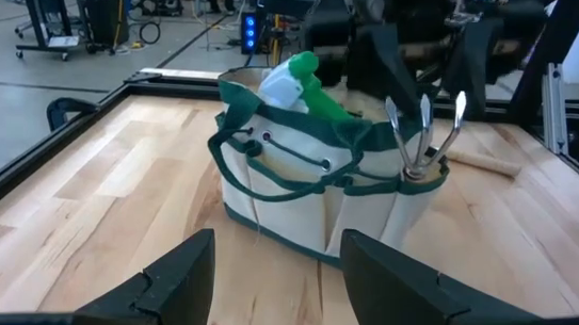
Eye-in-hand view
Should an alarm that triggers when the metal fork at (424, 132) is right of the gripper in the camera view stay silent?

no

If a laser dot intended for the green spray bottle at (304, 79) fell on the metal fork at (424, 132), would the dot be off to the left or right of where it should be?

right

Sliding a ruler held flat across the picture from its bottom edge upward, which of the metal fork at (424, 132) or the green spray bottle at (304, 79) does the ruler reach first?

the metal fork

